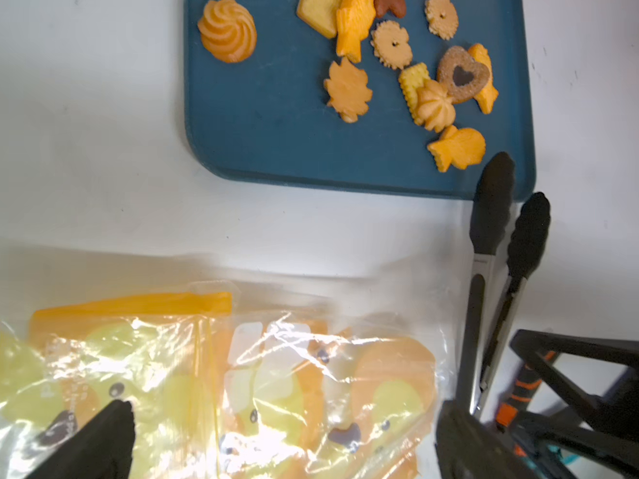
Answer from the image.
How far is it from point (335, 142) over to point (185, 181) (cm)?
12.4 centimetres
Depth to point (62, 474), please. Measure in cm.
6.3 centimetres
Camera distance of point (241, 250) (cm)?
22.5 centimetres
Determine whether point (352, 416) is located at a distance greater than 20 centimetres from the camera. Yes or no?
Yes
